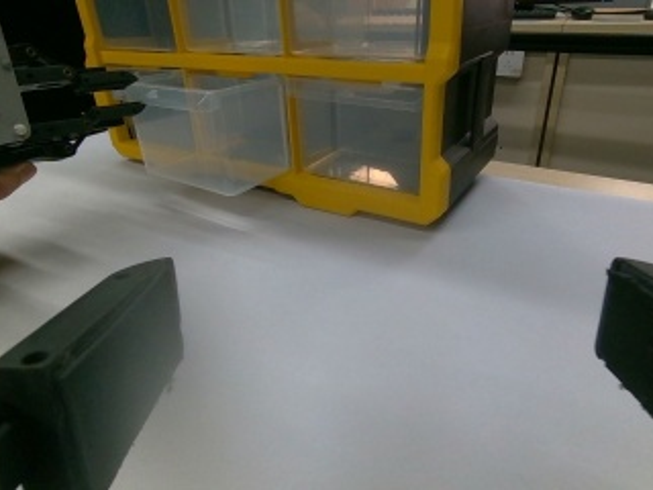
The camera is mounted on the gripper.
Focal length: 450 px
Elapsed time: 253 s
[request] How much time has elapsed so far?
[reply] 253 seconds
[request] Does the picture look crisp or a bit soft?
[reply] A bit soft and grainy
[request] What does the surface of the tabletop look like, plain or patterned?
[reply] The tabletop looks plain and whitish, with no printed pattern.
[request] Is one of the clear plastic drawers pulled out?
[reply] Yes, one is
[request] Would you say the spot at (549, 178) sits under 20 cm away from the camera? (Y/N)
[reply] N.
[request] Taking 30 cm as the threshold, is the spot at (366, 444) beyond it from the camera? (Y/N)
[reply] N.
